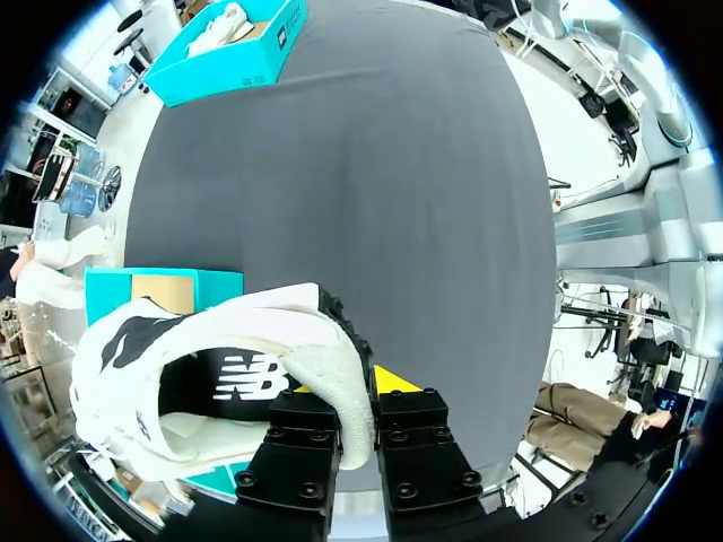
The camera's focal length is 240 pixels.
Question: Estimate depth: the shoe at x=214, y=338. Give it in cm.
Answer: It's roughly 8.4 centimetres from the lens.

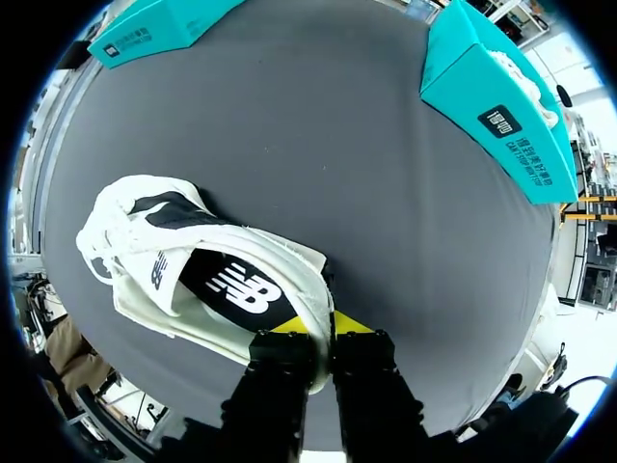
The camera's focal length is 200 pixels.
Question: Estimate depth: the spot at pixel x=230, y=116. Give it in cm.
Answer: It's roughly 19.3 centimetres from the lens.

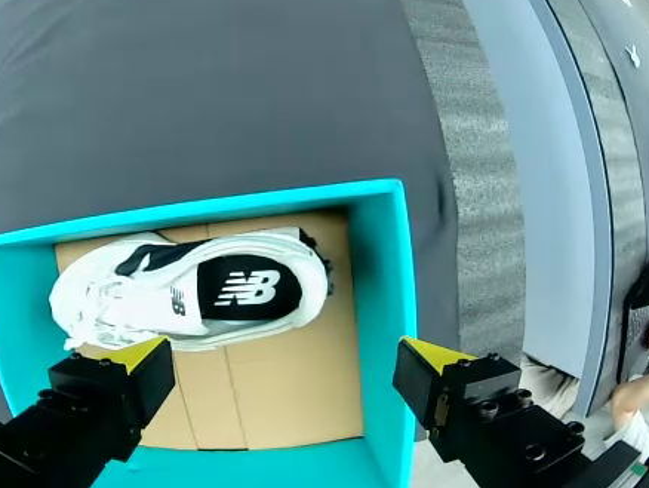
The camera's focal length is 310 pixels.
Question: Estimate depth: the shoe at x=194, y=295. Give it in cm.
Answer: It's roughly 21.1 centimetres from the lens.

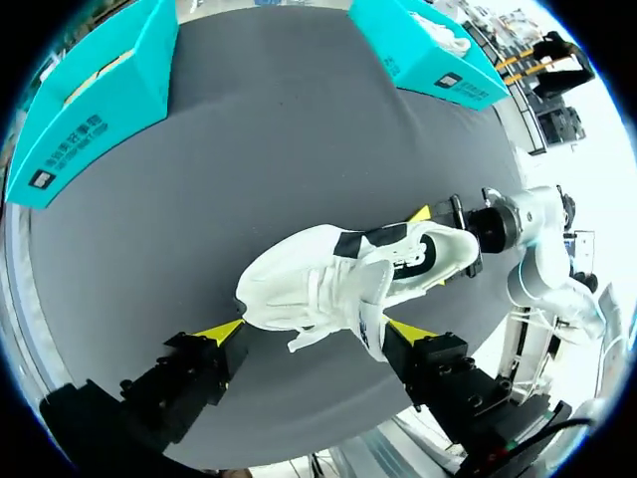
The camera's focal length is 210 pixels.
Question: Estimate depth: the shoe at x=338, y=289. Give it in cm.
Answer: It's roughly 19.2 centimetres from the lens.

